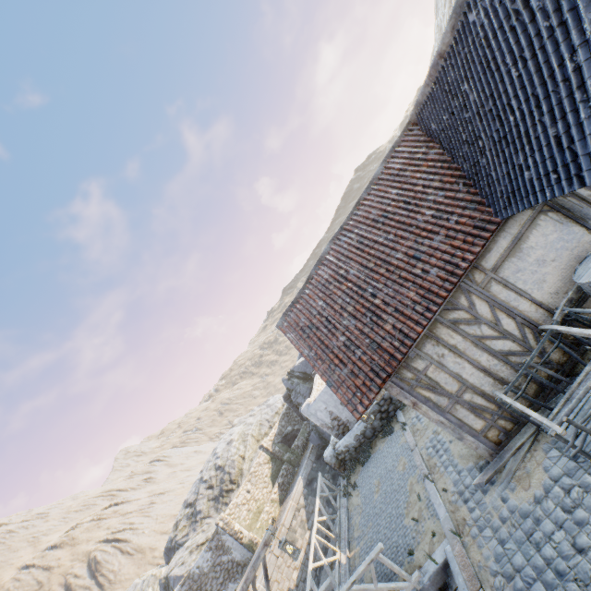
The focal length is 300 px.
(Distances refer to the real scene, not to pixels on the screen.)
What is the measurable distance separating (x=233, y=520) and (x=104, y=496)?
72.6 m

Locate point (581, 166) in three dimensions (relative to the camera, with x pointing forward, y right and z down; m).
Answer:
(4.02, 3.88, -1.75)

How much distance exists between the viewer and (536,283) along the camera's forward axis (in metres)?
6.27

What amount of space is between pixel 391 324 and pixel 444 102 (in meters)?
5.40

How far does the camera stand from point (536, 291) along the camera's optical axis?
628cm

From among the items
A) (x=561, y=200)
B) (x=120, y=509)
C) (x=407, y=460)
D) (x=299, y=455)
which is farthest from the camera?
(x=120, y=509)

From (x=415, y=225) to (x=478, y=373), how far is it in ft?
12.5

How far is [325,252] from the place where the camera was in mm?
9711

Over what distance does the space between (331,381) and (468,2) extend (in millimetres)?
8103

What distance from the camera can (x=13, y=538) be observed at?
61.0 meters

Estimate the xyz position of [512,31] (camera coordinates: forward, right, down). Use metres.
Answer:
(4.43, 3.26, -3.95)

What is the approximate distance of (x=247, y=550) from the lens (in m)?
18.5

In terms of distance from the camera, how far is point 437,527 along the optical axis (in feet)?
22.7

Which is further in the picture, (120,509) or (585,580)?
(120,509)

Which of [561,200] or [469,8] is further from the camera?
[561,200]

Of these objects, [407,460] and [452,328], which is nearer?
[452,328]

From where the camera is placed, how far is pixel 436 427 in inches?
369

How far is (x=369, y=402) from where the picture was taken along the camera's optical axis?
22.2 feet

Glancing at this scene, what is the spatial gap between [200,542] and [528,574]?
2530 cm

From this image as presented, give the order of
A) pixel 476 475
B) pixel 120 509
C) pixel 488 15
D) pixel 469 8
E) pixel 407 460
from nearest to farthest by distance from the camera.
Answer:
1. pixel 488 15
2. pixel 469 8
3. pixel 476 475
4. pixel 407 460
5. pixel 120 509

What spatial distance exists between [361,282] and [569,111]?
202 inches

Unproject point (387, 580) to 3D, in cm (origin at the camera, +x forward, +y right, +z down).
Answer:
(734, 228, 707)

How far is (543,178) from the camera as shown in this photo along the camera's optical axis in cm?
469
